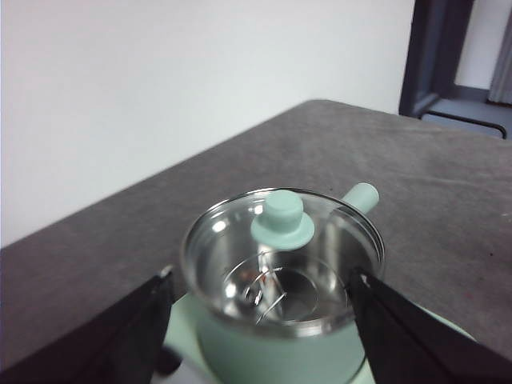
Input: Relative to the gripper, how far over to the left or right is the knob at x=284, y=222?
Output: Right: 0.6 in
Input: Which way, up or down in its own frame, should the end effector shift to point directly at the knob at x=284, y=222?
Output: Down
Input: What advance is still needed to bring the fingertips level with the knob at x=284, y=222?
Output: 5.3 in
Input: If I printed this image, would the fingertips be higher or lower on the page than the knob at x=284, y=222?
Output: Lower
